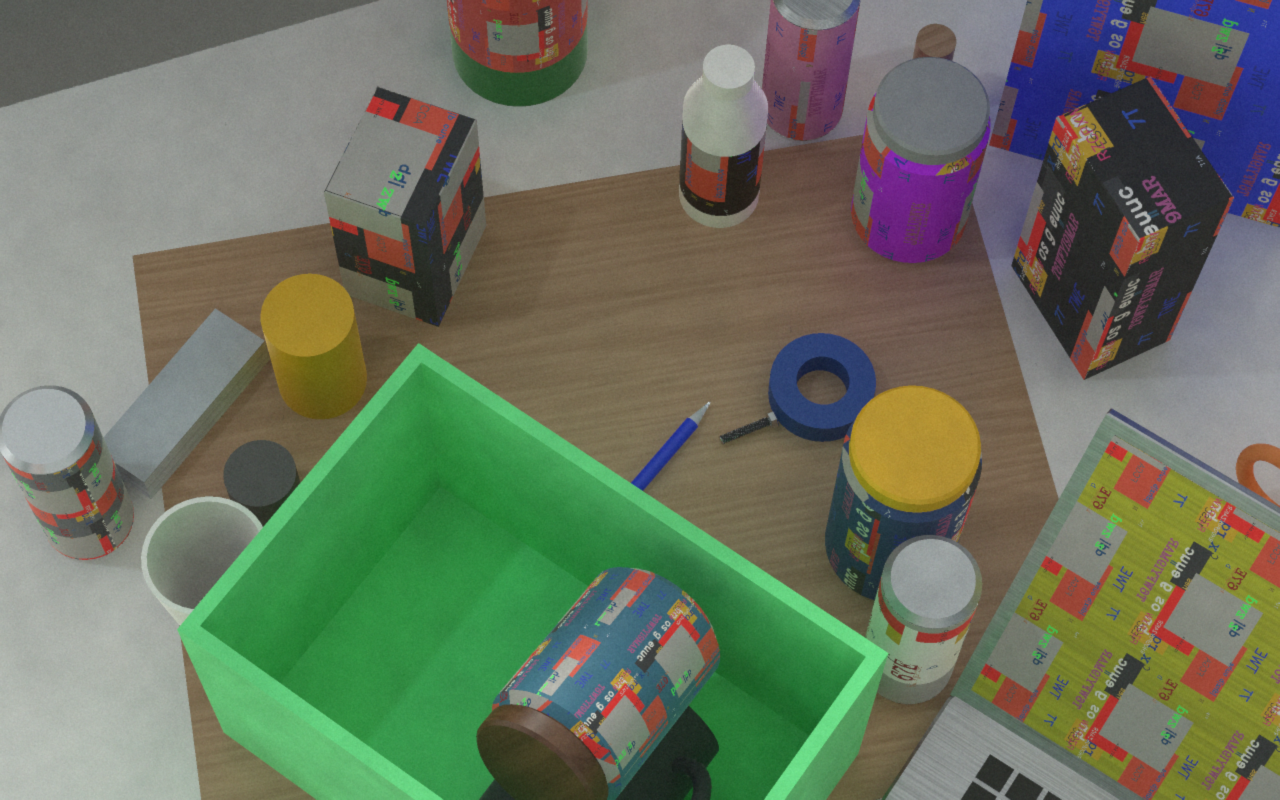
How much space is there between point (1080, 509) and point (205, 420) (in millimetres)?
518

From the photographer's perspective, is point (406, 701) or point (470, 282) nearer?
point (406, 701)

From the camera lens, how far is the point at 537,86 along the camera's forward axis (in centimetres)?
158.3

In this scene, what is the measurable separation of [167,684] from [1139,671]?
548 mm

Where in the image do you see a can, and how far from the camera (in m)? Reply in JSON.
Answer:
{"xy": [808, 65], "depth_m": 1.509}

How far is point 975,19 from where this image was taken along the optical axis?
163.4 centimetres

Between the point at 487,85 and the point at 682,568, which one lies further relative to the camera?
the point at 487,85

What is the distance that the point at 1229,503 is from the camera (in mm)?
1298

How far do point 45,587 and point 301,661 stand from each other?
159 millimetres

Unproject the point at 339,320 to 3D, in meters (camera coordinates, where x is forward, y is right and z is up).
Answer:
(1.438, -0.173, 0.046)

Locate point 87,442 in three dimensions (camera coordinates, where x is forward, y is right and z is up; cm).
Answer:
(135.4, -29.9, -2.3)

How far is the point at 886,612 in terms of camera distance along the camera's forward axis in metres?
1.33

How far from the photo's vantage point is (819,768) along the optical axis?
128.9 centimetres

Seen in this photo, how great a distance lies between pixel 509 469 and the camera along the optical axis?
1381mm

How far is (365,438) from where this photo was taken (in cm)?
132.4

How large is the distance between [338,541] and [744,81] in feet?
1.15

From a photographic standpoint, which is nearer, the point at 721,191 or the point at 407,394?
the point at 407,394

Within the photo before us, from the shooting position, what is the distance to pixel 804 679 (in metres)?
1.35
